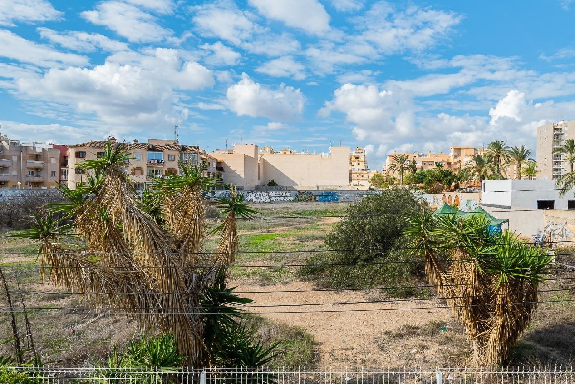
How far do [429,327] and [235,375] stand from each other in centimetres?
790

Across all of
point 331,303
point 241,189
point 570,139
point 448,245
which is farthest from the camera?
point 241,189

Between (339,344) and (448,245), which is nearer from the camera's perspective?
(448,245)

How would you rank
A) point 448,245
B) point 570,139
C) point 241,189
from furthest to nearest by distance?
1. point 241,189
2. point 570,139
3. point 448,245

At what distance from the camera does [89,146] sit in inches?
2398

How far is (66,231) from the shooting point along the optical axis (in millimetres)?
7821

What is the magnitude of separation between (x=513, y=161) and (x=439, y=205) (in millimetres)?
20983

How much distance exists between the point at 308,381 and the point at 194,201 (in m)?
5.51

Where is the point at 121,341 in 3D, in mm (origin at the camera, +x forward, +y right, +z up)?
(11930, -4475, -4086)

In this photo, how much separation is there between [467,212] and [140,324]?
11861 mm

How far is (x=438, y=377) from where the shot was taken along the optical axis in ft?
18.1

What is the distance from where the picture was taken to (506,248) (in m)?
9.14

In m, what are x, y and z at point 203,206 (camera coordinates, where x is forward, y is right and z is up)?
(7.65, -1.47, -0.26)

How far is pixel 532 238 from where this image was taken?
2399cm

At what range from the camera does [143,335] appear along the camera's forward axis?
7.61 meters

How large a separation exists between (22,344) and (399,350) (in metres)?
10.7

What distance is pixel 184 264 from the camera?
7.65 metres

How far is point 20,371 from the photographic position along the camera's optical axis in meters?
5.75

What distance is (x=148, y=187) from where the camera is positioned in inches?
347

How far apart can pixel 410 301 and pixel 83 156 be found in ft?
190

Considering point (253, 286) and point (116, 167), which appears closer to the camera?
point (116, 167)

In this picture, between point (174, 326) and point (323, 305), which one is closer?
point (174, 326)

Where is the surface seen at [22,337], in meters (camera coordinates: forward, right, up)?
(12.83, -7.55, -4.20)
